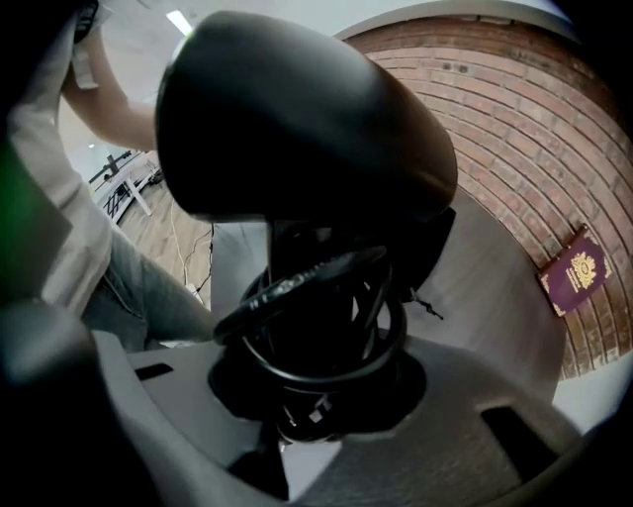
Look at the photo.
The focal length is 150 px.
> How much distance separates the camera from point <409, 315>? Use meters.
0.174 meters, roughly.
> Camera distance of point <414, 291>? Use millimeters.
It's 193 millimeters away.
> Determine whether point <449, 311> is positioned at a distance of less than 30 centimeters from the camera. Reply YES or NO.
YES
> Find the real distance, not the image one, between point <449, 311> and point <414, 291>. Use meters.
Roughly 0.067 meters.
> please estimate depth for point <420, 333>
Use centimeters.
About 15.8 centimeters from the camera.
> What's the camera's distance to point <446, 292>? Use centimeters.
It's about 19.0 centimeters away.
